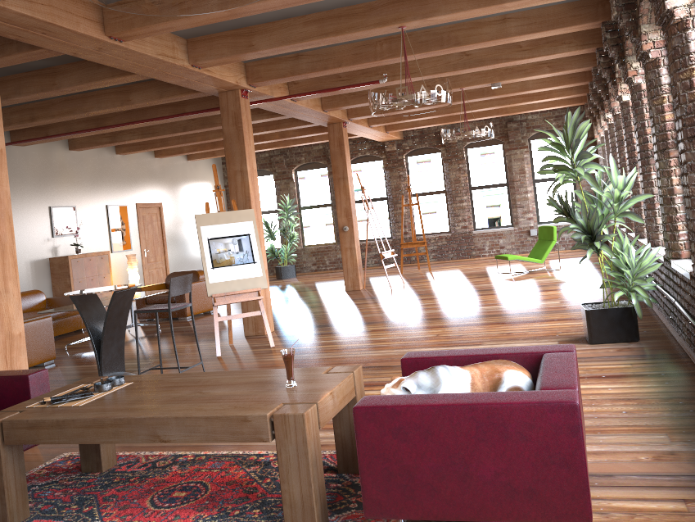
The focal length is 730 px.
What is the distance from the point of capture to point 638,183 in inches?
353

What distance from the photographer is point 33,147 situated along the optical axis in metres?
12.2

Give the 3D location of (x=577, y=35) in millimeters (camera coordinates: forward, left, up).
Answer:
(9088, -2916, 2851)

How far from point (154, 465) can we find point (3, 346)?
1464 millimetres

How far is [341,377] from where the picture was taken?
3.70m

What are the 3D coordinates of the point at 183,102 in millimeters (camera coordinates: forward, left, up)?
(10739, 2468, 2379)

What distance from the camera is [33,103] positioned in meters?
9.77

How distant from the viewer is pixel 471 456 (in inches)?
111

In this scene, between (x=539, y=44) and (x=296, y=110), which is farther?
(x=296, y=110)

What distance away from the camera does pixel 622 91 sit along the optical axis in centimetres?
889

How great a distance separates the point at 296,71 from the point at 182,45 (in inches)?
67.4

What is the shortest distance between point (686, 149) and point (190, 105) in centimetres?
762

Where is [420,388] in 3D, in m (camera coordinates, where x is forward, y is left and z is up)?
(3.28, -0.32, -0.56)

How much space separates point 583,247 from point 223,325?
5.61 m

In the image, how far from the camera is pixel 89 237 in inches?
532

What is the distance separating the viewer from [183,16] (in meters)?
5.83

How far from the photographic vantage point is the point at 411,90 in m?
6.56

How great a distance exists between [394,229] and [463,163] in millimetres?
2329

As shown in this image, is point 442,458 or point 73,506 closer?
point 442,458

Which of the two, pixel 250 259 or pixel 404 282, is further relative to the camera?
pixel 404 282

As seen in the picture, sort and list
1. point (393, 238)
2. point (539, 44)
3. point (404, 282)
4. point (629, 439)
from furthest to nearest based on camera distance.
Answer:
point (393, 238), point (404, 282), point (539, 44), point (629, 439)

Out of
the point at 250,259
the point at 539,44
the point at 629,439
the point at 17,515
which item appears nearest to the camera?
the point at 17,515

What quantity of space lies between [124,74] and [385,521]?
6016 mm
